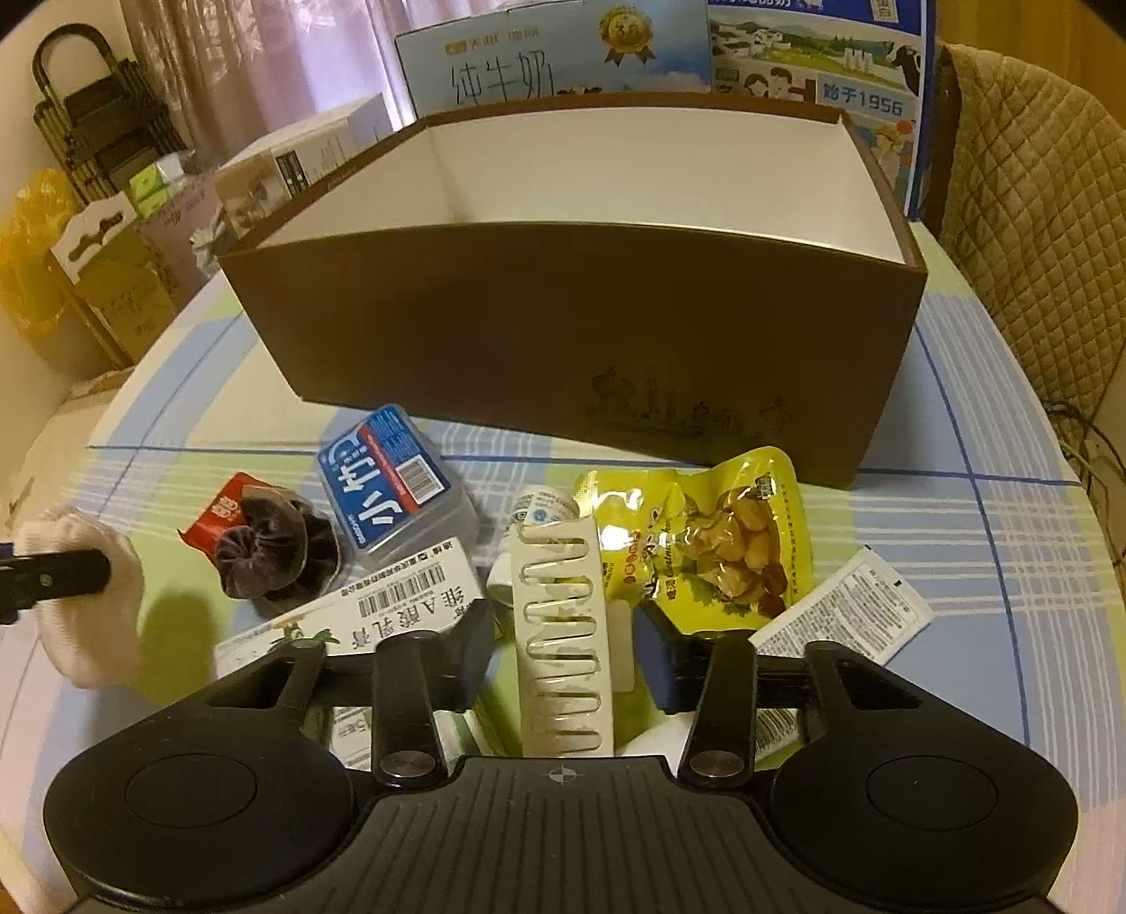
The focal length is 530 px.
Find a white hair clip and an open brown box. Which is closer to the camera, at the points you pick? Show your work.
White hair clip: at (560, 633), depth ≈ 13.3 cm
Open brown box: at (564, 338), depth ≈ 20.9 cm
Compare the depths: 13.3 < 20.9
Closer: white hair clip
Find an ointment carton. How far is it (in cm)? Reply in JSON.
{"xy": [395, 612], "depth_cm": 19.1}
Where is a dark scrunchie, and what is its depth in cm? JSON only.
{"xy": [271, 545], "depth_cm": 21.1}
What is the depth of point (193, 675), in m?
0.21
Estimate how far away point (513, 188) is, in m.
0.40
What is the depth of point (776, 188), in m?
0.32
